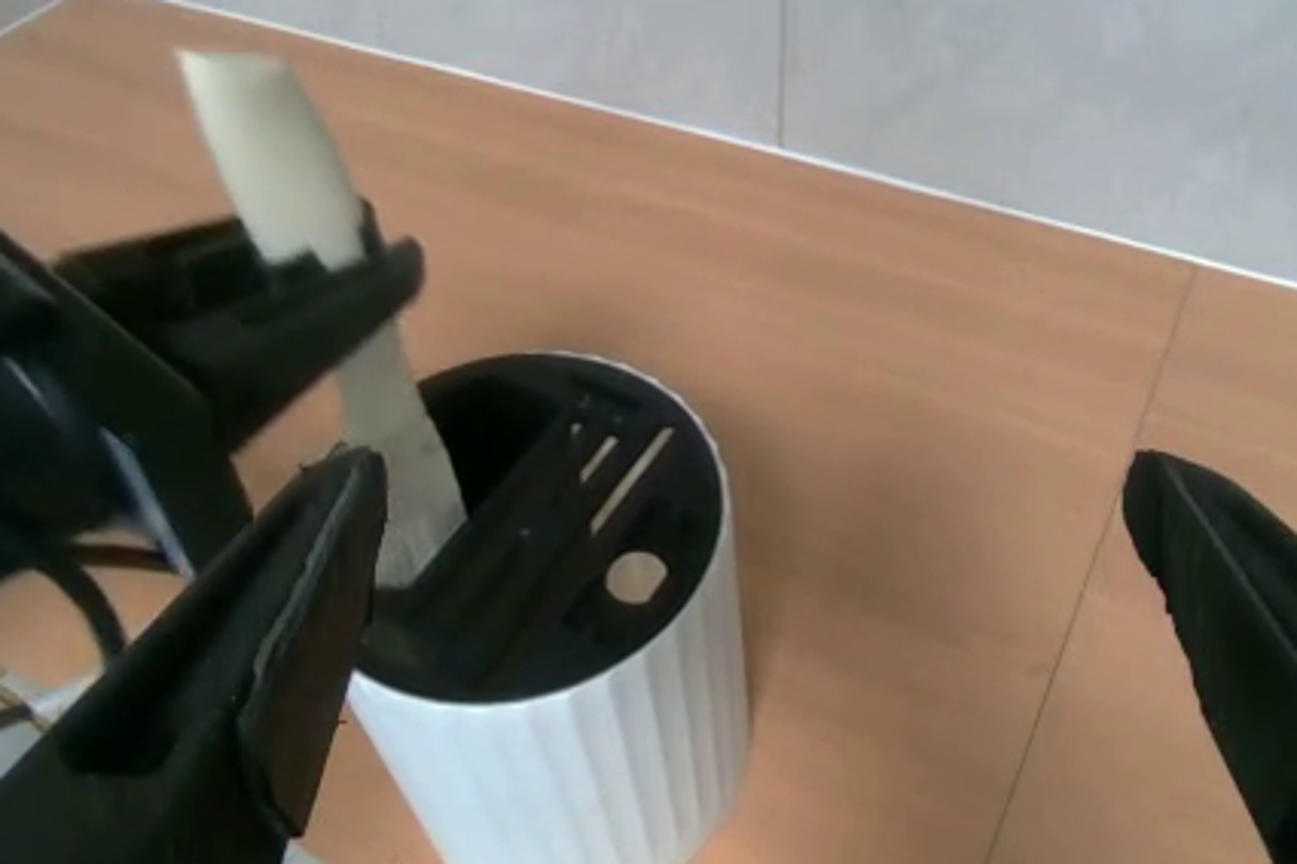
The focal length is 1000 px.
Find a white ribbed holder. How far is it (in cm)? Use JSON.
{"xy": [566, 783], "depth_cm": 33.2}
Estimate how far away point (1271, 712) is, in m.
0.095
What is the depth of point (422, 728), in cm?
31.3
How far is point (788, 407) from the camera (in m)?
0.595
